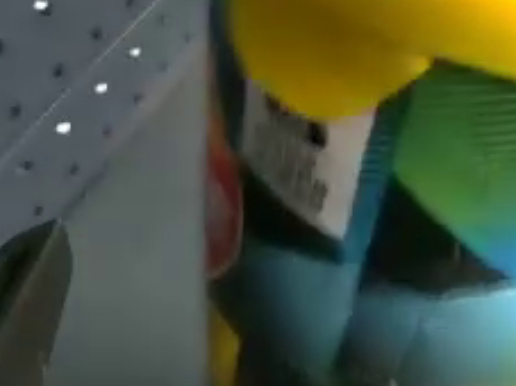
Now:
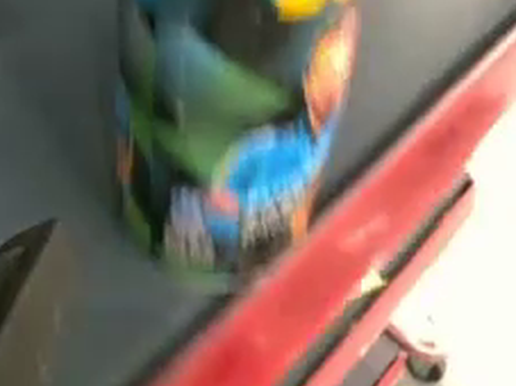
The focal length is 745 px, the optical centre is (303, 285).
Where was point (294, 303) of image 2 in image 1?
out of view
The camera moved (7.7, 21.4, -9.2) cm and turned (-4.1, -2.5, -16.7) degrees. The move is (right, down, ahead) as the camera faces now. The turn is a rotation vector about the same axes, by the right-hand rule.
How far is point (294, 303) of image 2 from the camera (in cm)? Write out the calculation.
In image 1: out of view, so can't triangulate
Estimated depth ≈ 26.5 cm
